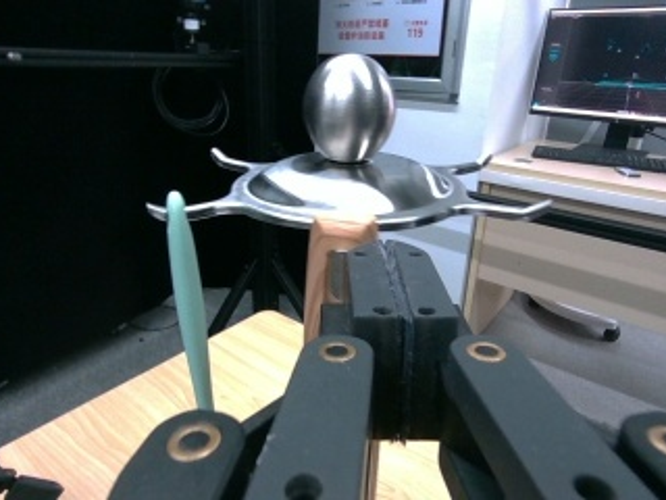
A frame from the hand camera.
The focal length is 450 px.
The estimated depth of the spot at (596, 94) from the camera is 150.0 cm.
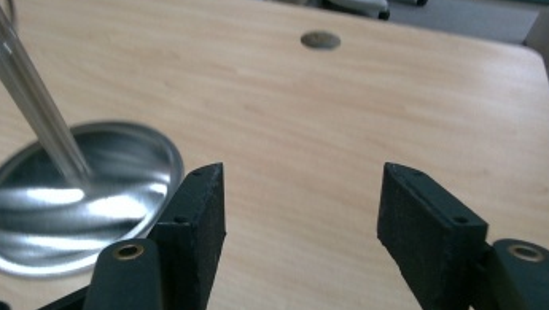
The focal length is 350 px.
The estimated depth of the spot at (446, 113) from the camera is 32.3 cm.
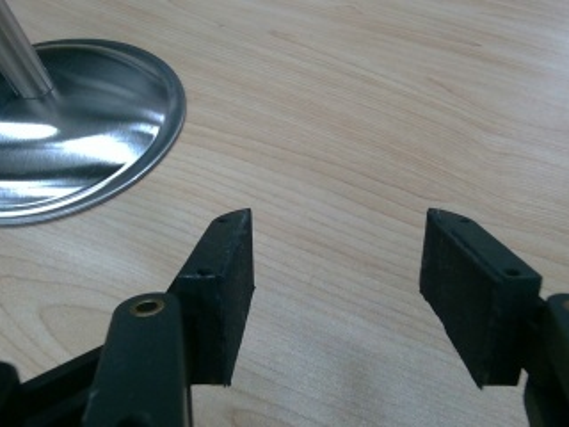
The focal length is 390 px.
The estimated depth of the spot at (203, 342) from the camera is 7.5 cm.
